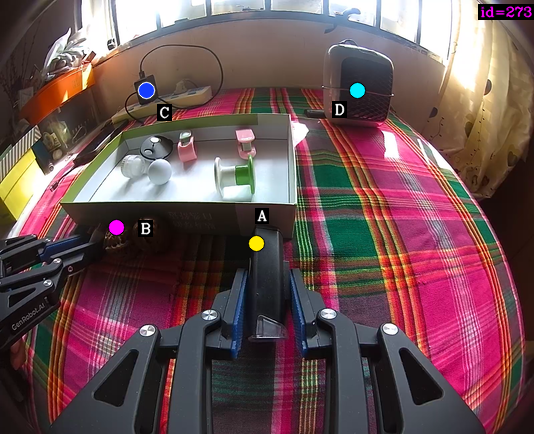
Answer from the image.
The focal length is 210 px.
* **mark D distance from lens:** 22.4 centimeters
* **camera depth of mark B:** 12.4 centimeters
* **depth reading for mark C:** 33.7 centimeters
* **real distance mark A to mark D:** 26.4 centimeters
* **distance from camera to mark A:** 11.9 centimeters
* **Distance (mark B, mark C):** 41.0 centimeters
